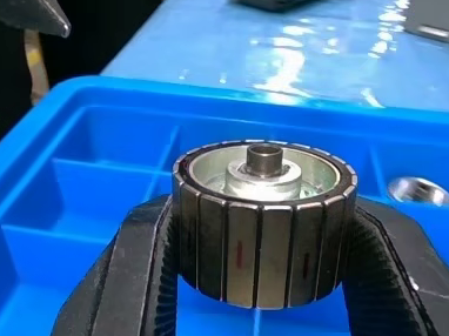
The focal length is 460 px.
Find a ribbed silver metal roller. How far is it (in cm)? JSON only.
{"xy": [263, 209], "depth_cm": 7.7}
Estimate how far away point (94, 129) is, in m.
0.250
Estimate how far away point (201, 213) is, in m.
0.082
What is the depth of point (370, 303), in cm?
7.6
